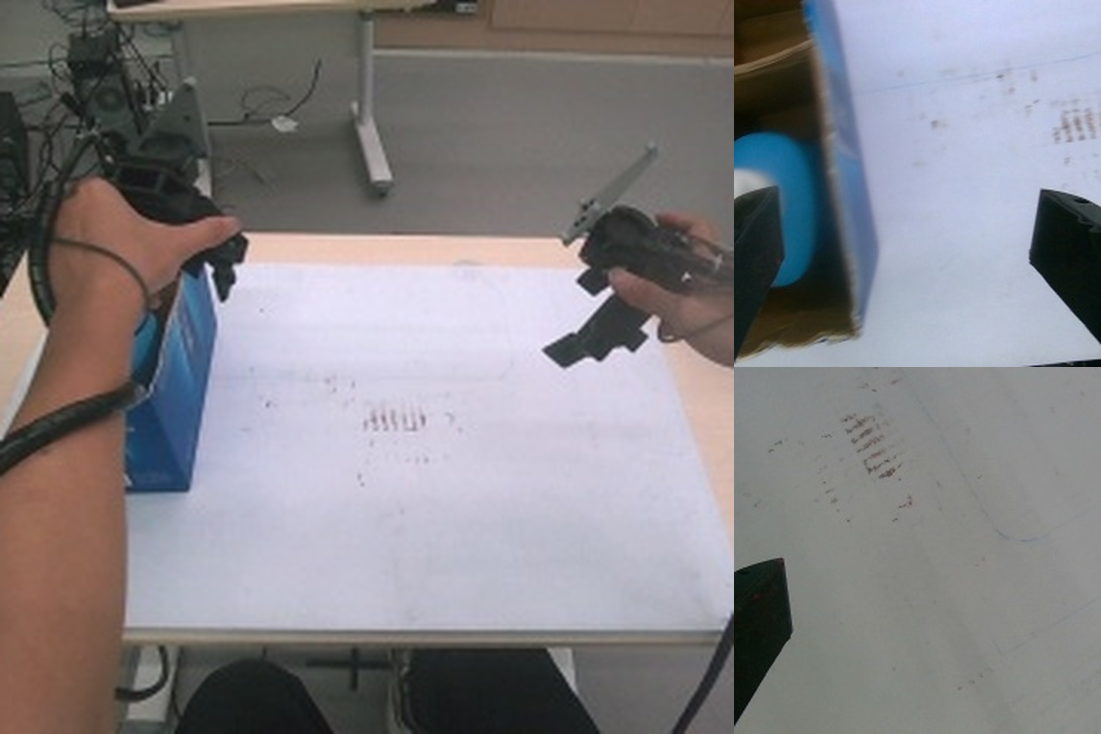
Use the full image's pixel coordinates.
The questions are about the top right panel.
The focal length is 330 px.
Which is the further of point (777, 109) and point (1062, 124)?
point (1062, 124)

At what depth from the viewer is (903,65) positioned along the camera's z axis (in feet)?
1.05

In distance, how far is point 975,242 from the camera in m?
0.34

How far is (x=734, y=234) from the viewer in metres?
0.07

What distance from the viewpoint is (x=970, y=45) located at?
32.4cm

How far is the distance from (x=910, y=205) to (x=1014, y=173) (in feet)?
0.35

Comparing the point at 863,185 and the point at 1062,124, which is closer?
the point at 863,185

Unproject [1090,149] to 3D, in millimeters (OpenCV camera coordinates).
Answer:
(165, -33, 342)

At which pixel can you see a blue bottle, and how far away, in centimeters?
(788, 187), 16.3 centimeters

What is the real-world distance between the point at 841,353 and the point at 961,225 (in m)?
0.19

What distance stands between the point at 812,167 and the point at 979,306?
0.24m

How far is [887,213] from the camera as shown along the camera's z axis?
33.2 cm

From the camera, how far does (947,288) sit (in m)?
0.34

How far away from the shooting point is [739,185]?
131 mm

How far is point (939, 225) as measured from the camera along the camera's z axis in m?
0.34

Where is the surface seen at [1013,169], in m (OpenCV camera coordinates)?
(0.091, -0.014, 0.338)

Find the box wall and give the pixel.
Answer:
(844, 153)

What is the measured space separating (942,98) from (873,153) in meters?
0.09

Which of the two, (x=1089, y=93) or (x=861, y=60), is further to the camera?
(x=1089, y=93)
